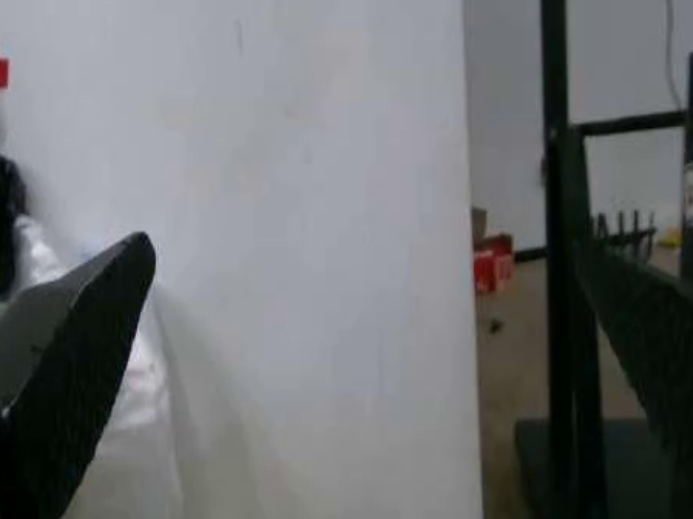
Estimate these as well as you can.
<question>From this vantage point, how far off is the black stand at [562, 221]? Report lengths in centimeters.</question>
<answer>86.4 cm</answer>
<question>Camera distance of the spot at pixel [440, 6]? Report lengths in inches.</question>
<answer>21.6 in</answer>
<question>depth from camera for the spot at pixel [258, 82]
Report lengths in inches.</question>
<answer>20.2 in</answer>
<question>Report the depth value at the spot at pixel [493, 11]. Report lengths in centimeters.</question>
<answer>239.1 cm</answer>
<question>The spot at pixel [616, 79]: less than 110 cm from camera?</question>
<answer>no</answer>
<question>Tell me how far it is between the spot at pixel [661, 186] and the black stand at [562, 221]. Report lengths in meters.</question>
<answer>2.082 m</answer>
